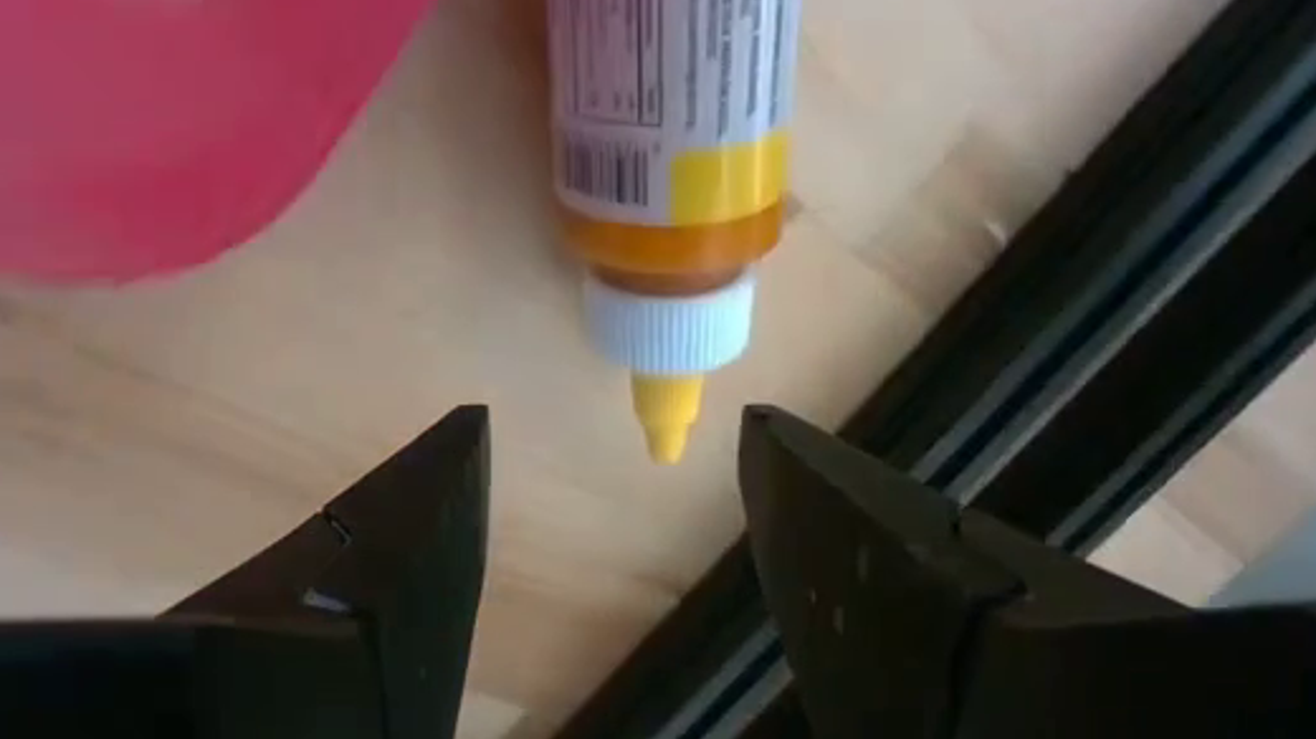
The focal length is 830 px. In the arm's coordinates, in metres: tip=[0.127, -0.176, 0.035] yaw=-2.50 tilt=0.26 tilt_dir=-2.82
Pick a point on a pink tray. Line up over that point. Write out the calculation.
Pink tray: pixel (130, 34)
Going straight down, the gripper lands at: (548, 303)
Error right in the picture ≈ -0.060 m
Error up in the picture ≈ 0.050 m
Picture right, in the arm's axes = (cos(yaw), sin(yaw)) = (cos(-2.50), sin(-2.50)) = (-0.801, -0.598)
Picture up, in the arm's axes = (-sin(yaw), cos(yaw)) = (0.598, -0.801)
Move = error right · picture right + error up · picture up = -0.060 · (-0.801, -0.598) + 0.050 · (0.598, -0.801) = (0.078, -0.004) m
Target = tip + move = (0.127, -0.176) + (0.078, -0.004) = (0.205, -0.180) m
Length of the move = √(0.078² + (-0.004)²) = 0.078 m
Lined up before the move (within 0.02 m)? 0.078 ≥ 0.02, so no
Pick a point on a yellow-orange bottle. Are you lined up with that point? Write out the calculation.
Yellow-orange bottle: pixel (666, 87)
Going straight down, the gripper lands at: (548, 303)
Error right in the picture ≈ 0.010 m
Error up in the picture ≈ 0.042 m
Picture right, in the arm's axes = (cos(yaw), sin(yaw)) = (cos(-2.50), sin(-2.50)) = (-0.801, -0.598)
Picture up, in the arm's axes = (-sin(yaw), cos(yaw)) = (0.598, -0.801)
Move = error right · picture right + error up · picture up = 0.010 · (-0.801, -0.598) + 0.042 · (0.598, -0.801) = (0.017, -0.040) m
Target = tip + move = (0.127, -0.176) + (0.017, -0.040) = (0.144, -0.216) m
Length of the move = √(0.017² + (-0.040)²) = 0.043 m
Lined up (within 0.02 m)? 0.043 ≥ 0.02, so no
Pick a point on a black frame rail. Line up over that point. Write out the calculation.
Black frame rail: pixel (1066, 315)
Going straight down, the gripper lands at: (548, 303)
Error right in the picture ≈ 0.104 m
Error up in the picture ≈ -0.008 m
Picture right, in the arm's axes = (cos(yaw), sin(yaw)) = (cos(-2.50), sin(-2.50)) = (-0.801, -0.598)
Picture up, in the arm's axes = (-sin(yaw), cos(yaw)) = (0.598, -0.801)
Move = error right · picture right + error up · picture up = 0.104 · (-0.801, -0.598) + (-0.008) · (0.598, -0.801) = (-0.088, -0.056) m
Target = tip + move = (0.127, -0.176) + (-0.088, -0.056) = (0.039, -0.232) m
Length of the move = √((-0.088)² + (-0.056)²) = 0.104 m
Lined up before the move (within 0.02 m)? 0.104 ≥ 0.02, so no
